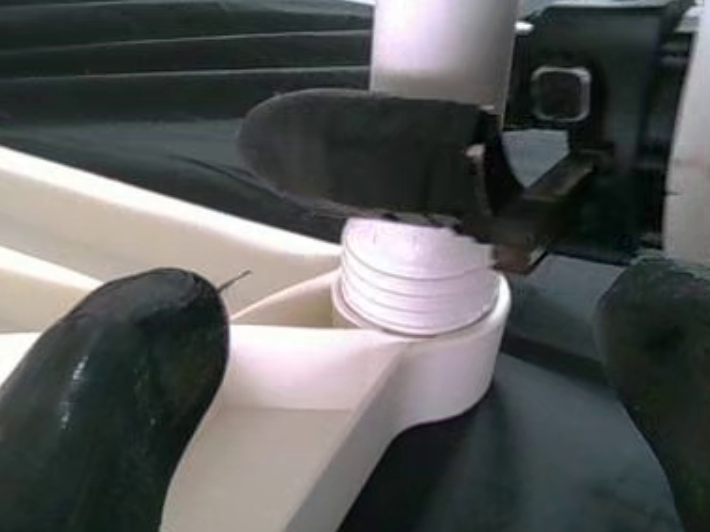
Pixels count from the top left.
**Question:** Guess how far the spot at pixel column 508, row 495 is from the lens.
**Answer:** 243mm.

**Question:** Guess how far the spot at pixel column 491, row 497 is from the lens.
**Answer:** 242mm.

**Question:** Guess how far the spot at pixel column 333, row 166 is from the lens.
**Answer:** 161mm.

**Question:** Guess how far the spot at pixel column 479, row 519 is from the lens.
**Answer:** 235mm.

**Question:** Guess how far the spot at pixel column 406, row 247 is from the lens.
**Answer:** 218mm.

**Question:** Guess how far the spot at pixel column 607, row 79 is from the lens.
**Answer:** 155mm.

